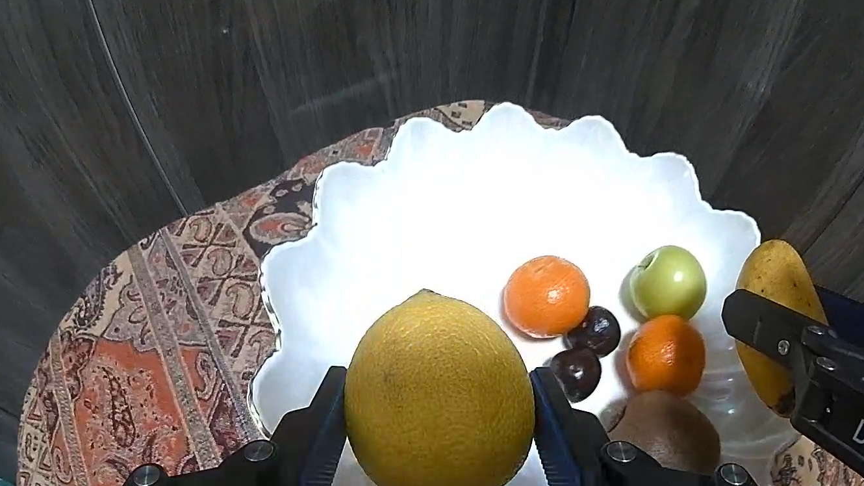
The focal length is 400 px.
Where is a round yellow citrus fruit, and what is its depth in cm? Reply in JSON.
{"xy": [439, 396], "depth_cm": 8.8}
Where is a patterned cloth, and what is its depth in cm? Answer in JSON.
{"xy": [132, 352], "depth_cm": 20.5}
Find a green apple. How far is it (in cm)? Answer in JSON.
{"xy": [668, 282], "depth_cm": 19.3}
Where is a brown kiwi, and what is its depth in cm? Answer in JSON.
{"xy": [672, 433], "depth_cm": 14.1}
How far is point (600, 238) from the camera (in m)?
0.248
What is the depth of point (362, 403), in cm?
9.3
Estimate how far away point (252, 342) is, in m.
0.218
